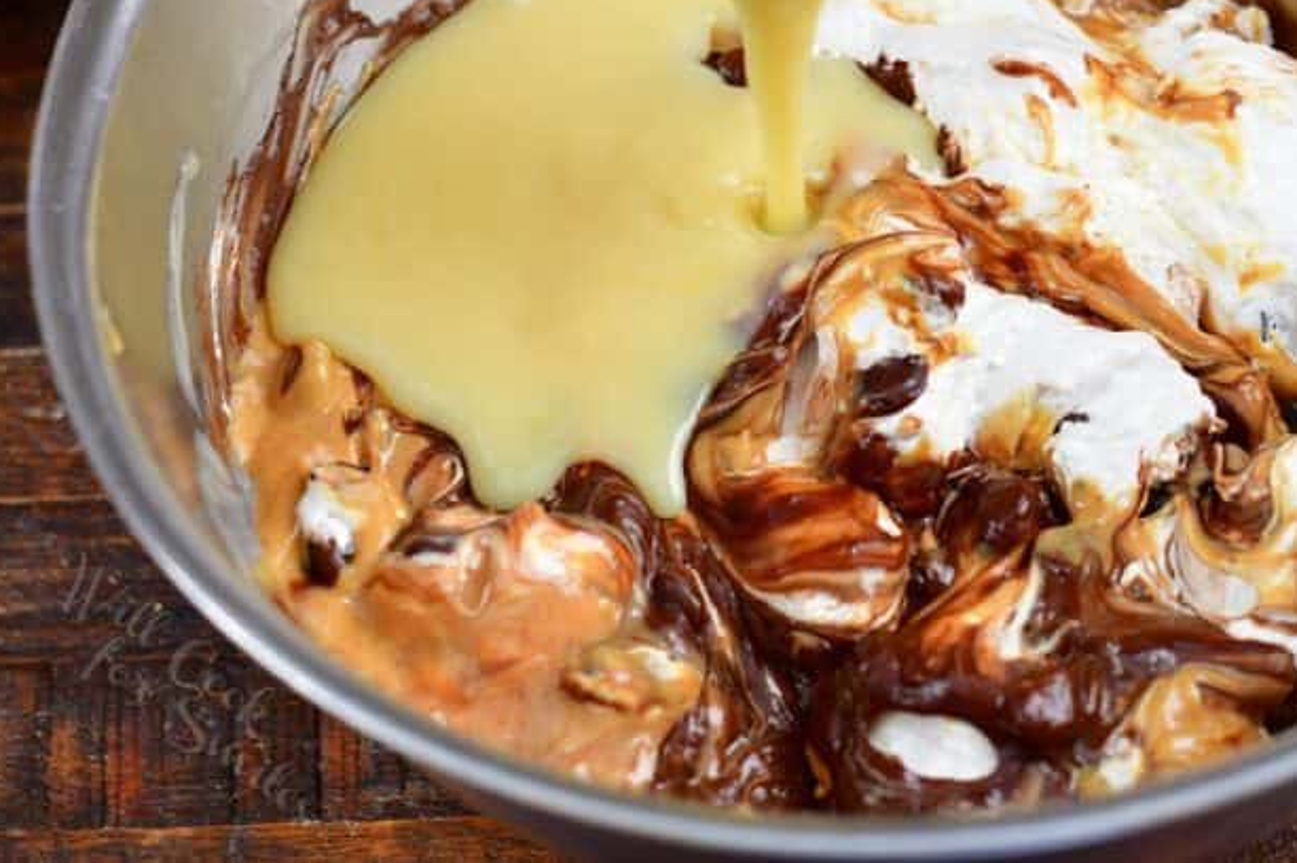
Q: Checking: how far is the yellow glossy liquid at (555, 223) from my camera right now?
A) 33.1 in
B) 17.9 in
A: B)
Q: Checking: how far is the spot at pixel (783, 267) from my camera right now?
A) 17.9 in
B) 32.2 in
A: A)
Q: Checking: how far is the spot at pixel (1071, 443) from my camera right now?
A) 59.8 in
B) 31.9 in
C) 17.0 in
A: C)
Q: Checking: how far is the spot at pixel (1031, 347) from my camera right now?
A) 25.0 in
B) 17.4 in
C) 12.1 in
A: B)
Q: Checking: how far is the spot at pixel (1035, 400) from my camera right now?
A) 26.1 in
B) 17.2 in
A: B)
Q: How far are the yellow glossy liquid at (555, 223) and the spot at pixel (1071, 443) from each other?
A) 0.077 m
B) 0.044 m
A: A)
